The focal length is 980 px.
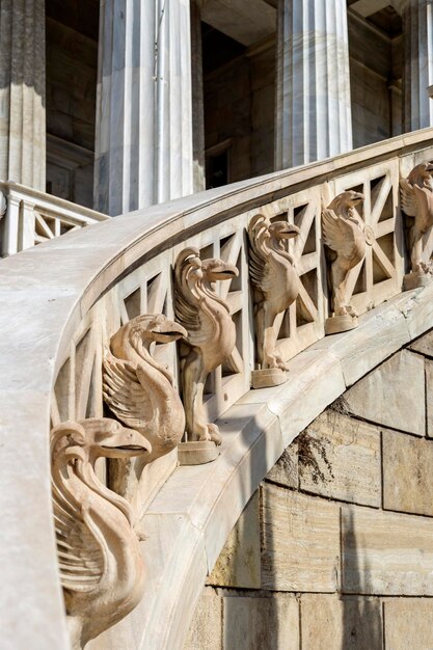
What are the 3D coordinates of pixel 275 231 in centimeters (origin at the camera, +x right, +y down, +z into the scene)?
(32, -51, 529)

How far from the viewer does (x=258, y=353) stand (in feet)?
17.4

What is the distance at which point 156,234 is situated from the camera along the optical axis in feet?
14.0

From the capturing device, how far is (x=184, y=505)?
3.95m

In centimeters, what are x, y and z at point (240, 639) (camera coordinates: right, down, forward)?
(11, 139, 432)

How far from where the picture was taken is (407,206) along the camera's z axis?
6832 millimetres

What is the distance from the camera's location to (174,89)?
1326 centimetres

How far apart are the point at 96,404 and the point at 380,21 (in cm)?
2261

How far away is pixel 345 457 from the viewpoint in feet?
17.9

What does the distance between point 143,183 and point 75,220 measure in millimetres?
1935

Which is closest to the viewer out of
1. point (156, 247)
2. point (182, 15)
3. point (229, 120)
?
point (156, 247)

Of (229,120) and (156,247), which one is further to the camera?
(229,120)

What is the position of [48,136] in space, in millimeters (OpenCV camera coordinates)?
(-3442, -3856, 20016)

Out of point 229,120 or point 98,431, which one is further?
point 229,120

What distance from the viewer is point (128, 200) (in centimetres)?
1238

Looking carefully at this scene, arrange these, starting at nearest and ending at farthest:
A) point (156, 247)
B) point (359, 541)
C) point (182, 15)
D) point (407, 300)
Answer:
point (156, 247), point (359, 541), point (407, 300), point (182, 15)

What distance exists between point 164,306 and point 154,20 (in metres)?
9.90

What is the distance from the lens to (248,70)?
23547 millimetres

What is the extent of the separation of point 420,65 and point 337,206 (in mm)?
13600

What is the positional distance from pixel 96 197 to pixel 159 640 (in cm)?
1005

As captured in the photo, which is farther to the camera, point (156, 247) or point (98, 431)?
point (156, 247)

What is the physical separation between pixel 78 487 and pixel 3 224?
7.74 metres

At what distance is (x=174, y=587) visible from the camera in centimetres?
367
